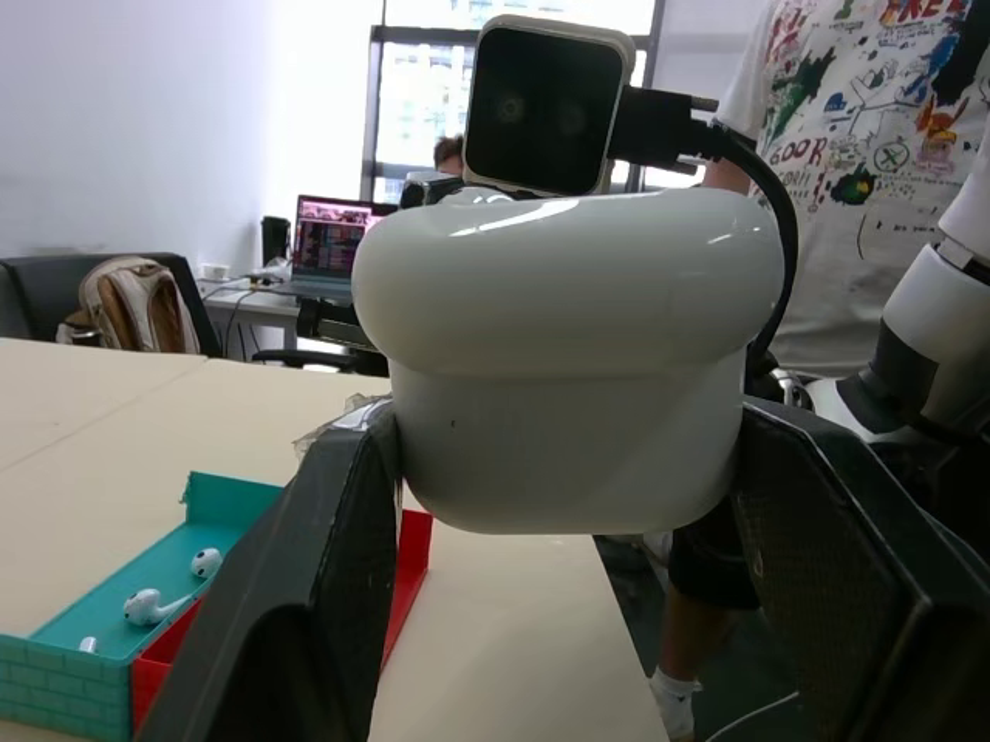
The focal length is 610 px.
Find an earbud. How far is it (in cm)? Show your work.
Location: (143, 609)
Edge pixels: (124, 607), (178, 607)
Size in the image = 178 - 124 = 54 px
Physical size ≈ 2.2 cm
Depth = focal length · physical size / size in the image = 610 · 2.2 / 54 = 24.9 cm
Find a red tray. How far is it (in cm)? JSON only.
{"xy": [149, 671], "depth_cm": 21.4}
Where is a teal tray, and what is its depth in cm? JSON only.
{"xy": [64, 688], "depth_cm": 21.8}
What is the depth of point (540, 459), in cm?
8.8
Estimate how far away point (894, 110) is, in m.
0.687
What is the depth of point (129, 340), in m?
1.032
